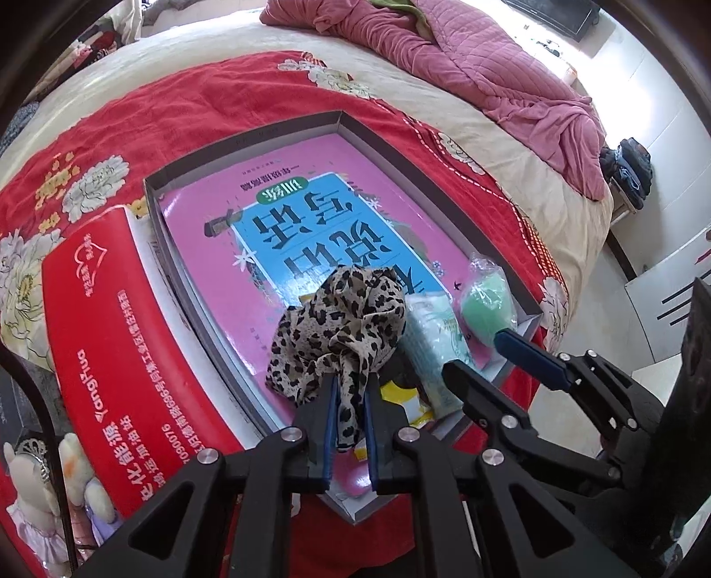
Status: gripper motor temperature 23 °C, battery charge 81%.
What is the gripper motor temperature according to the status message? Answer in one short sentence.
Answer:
The gripper motor temperature is 23 °C.
Distance of the leopard-print cloth at x=342, y=307 from the lens?
Answer:
Measured from the camera, the leopard-print cloth at x=342, y=307 is 13.5 cm away.
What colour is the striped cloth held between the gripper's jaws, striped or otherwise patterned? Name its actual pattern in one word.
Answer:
Leopard-print
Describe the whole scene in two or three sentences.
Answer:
A black gripper holds a patterned cloth over an open, shallow grey box on a bed. The box contains a purple printed item and some small plastic-wrapped things, and a red box with white writing lies beside it. A pink quilt is bunched up in the background, and some soft toys are at the lower left.
How far does the camera sit from the shallow grey box at x=249, y=138?
Answer:
The camera is separated from the shallow grey box at x=249, y=138 by 21.7 cm.
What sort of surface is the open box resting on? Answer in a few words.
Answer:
A bed with a red floral cover
